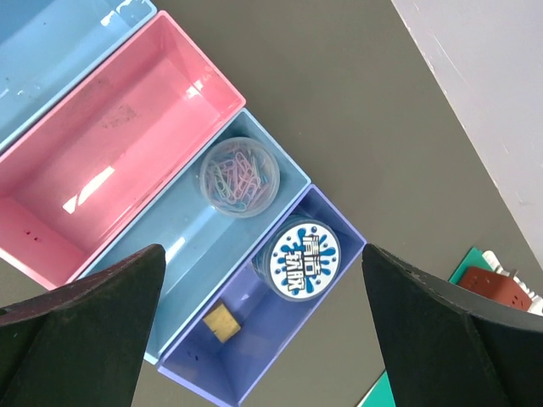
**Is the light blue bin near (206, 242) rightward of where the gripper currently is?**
nope

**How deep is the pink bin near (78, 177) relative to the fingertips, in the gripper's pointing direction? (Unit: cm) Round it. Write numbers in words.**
ten centimetres

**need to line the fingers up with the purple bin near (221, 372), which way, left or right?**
left

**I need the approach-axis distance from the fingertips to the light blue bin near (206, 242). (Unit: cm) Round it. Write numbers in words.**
eight centimetres

